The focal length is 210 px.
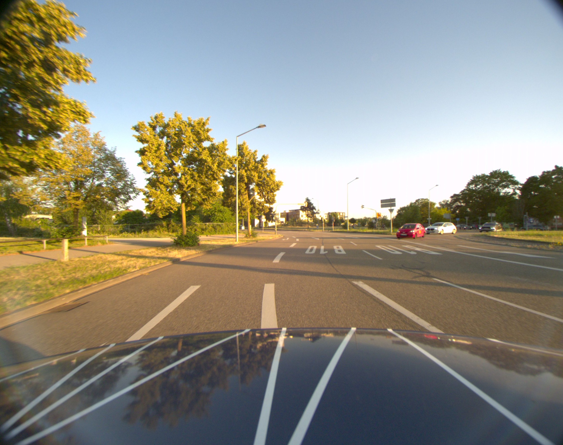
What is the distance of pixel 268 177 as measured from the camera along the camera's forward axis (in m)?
22.4

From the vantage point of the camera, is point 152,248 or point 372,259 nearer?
point 372,259

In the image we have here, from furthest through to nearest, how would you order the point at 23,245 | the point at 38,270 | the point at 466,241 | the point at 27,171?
the point at 466,241 > the point at 23,245 > the point at 38,270 > the point at 27,171

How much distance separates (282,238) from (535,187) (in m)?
71.2

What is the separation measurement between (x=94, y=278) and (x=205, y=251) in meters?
6.09

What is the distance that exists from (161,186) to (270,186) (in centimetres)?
1311

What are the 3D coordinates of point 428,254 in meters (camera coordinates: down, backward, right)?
(1.59, -10.13, 7.36)

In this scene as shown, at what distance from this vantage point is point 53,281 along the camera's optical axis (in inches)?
244

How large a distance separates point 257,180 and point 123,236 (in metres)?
19.3

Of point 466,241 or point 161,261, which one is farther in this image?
point 466,241

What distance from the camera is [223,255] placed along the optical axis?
11530 mm

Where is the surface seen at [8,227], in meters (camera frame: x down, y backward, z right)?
(0.73, -27.44, -35.81)

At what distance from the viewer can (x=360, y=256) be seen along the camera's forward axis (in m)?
9.70

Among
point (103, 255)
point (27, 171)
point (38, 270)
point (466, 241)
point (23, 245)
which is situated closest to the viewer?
point (27, 171)

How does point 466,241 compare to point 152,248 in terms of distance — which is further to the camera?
point 466,241

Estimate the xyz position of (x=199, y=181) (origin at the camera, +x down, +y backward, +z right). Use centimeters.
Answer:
(-261, -1306, -518)

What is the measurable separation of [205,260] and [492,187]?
9885cm

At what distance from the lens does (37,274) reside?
7092mm

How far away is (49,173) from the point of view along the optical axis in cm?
651

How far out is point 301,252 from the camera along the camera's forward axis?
39.1ft

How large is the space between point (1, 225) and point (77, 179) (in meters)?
23.4

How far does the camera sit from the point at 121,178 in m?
15.5

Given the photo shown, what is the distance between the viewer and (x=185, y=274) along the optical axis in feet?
23.8
